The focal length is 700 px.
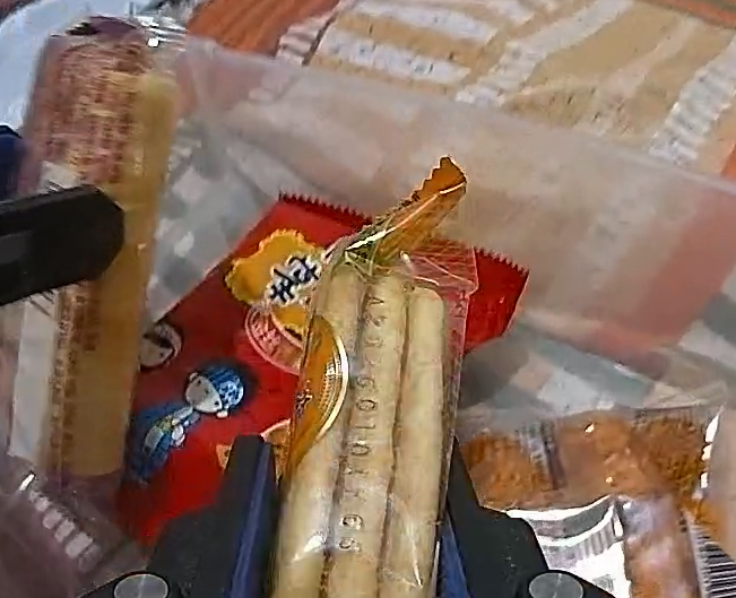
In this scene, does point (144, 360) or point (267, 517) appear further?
point (144, 360)

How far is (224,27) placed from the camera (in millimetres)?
361

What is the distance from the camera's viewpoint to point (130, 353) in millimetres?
142

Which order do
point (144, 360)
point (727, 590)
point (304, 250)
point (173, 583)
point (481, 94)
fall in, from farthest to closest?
1. point (481, 94)
2. point (304, 250)
3. point (144, 360)
4. point (727, 590)
5. point (173, 583)

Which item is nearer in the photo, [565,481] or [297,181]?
[565,481]

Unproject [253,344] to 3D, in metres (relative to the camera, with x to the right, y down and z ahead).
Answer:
(-0.030, 0.012, 0.182)

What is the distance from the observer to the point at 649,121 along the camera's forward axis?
221 millimetres

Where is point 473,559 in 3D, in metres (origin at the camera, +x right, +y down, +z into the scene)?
(0.014, 0.033, 0.085)

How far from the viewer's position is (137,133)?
0.130 metres

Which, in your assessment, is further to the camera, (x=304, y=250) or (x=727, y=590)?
(x=304, y=250)

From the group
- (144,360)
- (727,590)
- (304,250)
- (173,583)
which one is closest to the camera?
(173,583)

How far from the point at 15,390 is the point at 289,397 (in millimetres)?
66

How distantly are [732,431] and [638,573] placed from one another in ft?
0.234

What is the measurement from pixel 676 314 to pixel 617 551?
0.327 ft

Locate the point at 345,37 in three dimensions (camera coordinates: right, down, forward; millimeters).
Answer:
(-9, -111, 284)

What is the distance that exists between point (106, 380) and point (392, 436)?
7.2 centimetres

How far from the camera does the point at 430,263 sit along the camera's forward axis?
0.125 meters

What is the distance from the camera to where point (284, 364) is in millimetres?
177

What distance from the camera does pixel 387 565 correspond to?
0.283ft

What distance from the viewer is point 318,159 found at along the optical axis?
0.809 feet

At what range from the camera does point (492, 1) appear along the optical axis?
27.5 cm

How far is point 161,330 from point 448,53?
0.499 feet

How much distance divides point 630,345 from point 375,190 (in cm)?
9.9
